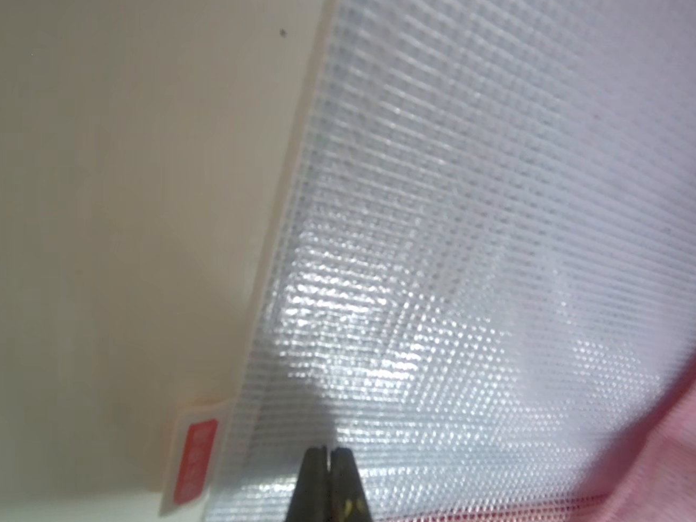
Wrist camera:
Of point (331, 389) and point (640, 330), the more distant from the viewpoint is point (640, 330).
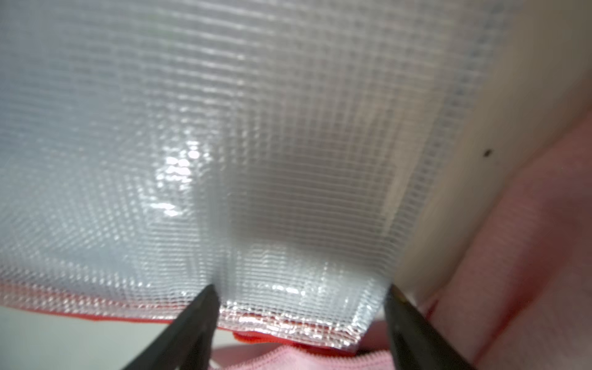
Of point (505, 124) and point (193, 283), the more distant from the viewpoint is point (193, 283).
